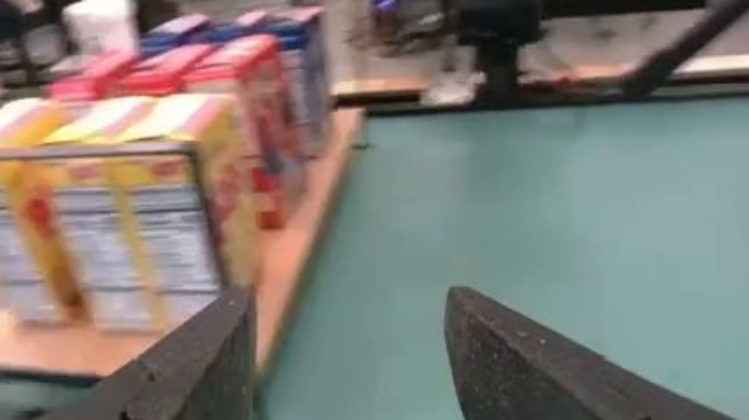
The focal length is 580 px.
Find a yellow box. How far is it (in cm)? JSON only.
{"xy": [0, 189], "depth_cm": 31.2}
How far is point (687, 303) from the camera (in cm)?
36.1
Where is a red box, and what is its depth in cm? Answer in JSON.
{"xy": [237, 72], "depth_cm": 37.0}
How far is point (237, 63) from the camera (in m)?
0.378
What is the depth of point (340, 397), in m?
0.337
